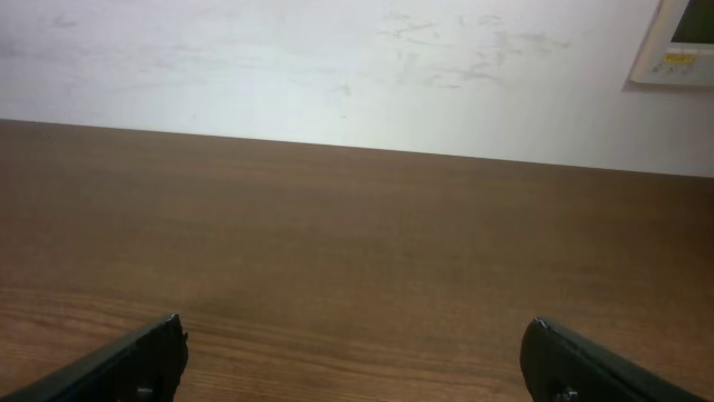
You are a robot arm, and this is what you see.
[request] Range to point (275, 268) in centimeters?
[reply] about 36.9 centimetres
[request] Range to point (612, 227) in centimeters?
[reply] about 46.2 centimetres
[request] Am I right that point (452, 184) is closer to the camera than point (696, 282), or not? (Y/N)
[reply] N
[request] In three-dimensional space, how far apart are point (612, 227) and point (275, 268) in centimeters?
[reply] about 42.0 centimetres
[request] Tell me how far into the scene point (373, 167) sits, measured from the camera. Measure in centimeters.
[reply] about 57.6 centimetres
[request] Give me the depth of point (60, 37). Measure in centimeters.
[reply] about 58.7 centimetres
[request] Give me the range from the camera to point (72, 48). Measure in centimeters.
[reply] about 59.5 centimetres
